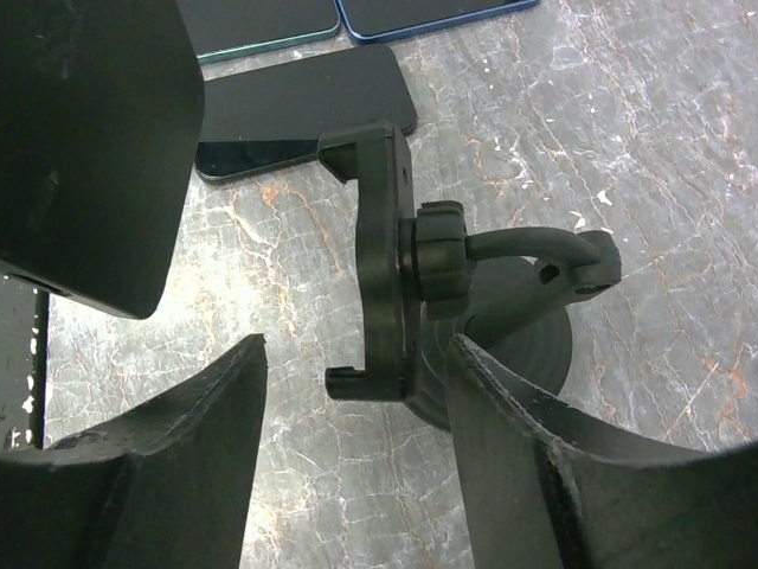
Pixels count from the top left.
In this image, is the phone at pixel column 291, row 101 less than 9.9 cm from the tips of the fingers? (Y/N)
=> N
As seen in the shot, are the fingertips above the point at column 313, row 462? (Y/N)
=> Y
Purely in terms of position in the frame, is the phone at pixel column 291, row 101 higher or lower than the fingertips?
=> higher
